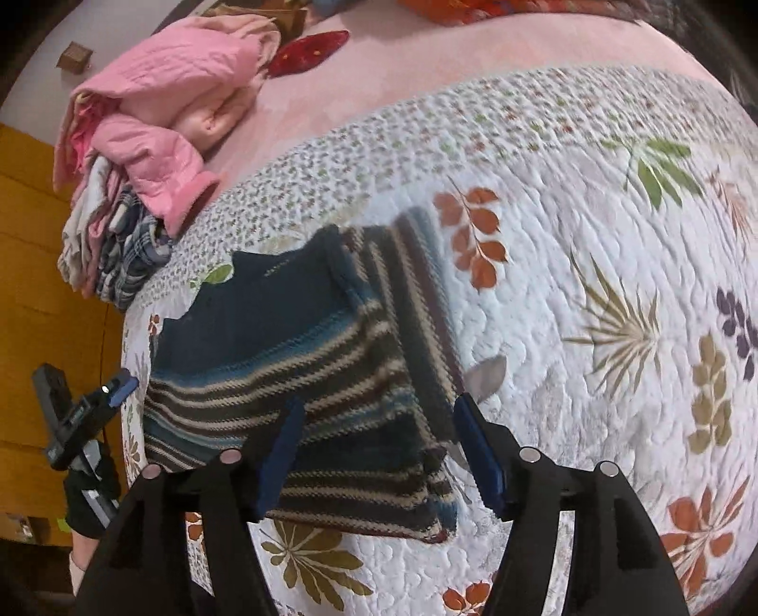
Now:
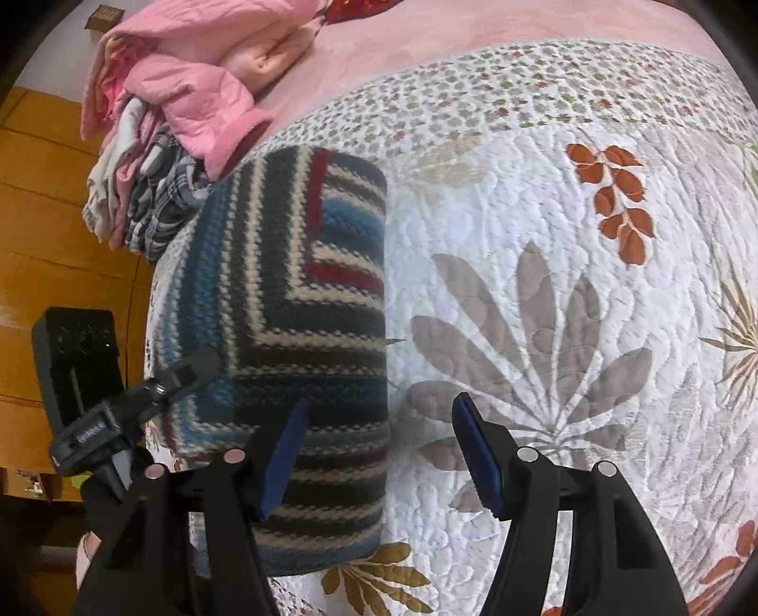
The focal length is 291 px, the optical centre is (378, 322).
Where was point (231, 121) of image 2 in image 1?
[185, 184]
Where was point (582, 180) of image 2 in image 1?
[443, 226]
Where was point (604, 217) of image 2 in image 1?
[460, 253]
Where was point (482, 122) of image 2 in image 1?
[372, 185]
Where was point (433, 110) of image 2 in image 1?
[337, 176]
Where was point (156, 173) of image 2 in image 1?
[122, 230]
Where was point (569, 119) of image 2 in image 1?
[442, 169]
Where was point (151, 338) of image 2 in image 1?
hidden
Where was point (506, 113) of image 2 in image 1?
[391, 172]
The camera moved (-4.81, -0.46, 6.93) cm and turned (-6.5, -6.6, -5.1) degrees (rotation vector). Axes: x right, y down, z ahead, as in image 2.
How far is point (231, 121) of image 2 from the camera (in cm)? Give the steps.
Match in image 1: (185, 184)
Lens distortion: too large to triangulate
Depth ≈ 35.9 cm
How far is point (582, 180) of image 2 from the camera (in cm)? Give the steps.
Match in image 1: (443, 226)
Lens distortion: too large to triangulate
Depth ≈ 14.2 cm
